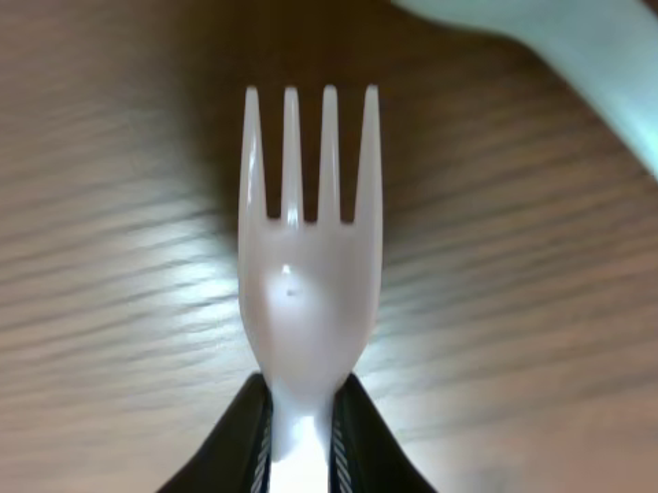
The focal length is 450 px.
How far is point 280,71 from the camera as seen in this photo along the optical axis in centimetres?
7.8

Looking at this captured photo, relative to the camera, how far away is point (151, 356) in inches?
4.27

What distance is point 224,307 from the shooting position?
101 millimetres

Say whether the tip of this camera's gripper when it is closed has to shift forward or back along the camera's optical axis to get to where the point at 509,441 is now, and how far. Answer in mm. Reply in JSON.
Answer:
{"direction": "forward", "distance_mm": 29}

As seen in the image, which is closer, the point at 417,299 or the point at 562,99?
the point at 562,99

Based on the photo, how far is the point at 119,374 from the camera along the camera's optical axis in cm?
11.1

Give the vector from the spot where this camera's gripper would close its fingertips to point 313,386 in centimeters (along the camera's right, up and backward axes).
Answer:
(0.3, 0.5, 0.1)

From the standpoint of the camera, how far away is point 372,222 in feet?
0.28

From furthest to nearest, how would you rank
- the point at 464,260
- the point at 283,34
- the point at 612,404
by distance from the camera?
the point at 612,404 > the point at 464,260 > the point at 283,34

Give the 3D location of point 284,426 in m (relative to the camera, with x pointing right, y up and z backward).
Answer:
(-0.009, -0.037, -0.091)

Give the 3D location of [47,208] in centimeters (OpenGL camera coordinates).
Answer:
(-5.9, 0.8, -8.9)

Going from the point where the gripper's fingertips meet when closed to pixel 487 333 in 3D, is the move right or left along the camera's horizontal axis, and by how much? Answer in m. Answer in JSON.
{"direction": "right", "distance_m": 0.043}

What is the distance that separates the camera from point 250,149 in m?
0.08

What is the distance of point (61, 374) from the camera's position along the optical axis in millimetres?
111

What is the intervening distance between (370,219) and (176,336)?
5.6 centimetres

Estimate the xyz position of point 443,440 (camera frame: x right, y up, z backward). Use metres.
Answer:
(0.031, -0.053, -0.123)

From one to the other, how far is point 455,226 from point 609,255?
0.03 meters

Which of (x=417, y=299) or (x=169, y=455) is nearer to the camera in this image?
(x=417, y=299)

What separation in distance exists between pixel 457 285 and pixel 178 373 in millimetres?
71

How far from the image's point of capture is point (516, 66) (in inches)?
3.08

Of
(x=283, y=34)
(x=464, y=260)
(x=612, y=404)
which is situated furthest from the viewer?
(x=612, y=404)

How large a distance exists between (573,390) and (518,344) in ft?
0.07

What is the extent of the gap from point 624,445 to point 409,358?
0.221 feet

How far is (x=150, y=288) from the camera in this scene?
99 millimetres

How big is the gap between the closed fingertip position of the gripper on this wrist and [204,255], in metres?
0.04

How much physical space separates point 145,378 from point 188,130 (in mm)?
67

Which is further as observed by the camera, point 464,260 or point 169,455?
point 169,455
